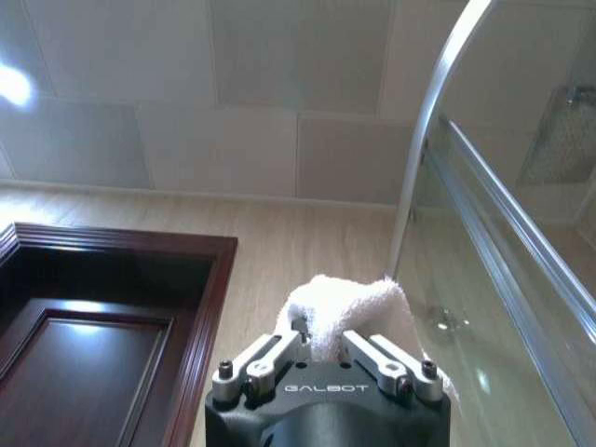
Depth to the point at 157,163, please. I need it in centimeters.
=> It's 133.6 cm away.
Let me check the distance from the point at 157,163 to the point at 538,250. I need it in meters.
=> The distance is about 1.350 m.
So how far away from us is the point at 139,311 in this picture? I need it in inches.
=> That's 44.3 in.
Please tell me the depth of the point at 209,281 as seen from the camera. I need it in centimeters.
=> The point at 209,281 sits about 105.8 cm away.
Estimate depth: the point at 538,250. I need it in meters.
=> Roughly 0.446 m from the viewpoint.
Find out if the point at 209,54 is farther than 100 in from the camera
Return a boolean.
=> false
